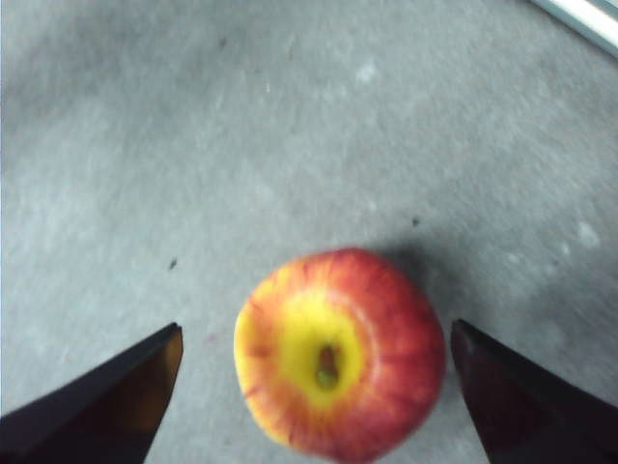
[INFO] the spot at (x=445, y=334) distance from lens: 18.2 cm
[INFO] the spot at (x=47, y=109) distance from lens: 26.1 cm
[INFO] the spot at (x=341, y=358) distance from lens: 13.1 cm
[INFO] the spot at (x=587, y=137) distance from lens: 18.5 cm
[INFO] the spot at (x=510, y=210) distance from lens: 18.6 cm
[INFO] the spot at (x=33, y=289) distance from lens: 23.7 cm
